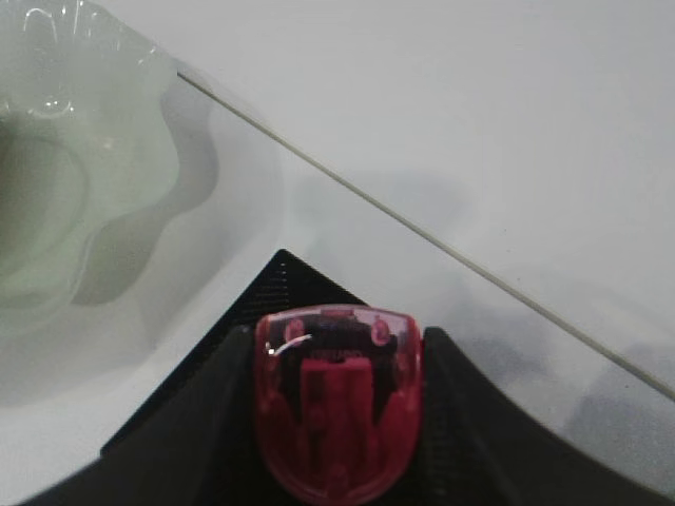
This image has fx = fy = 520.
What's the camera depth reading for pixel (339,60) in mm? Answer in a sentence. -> That's 349 mm.
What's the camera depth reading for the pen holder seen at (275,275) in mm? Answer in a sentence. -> That's 151 mm.
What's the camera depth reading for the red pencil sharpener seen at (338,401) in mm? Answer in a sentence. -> That's 111 mm.
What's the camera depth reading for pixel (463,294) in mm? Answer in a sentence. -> That's 265 mm.
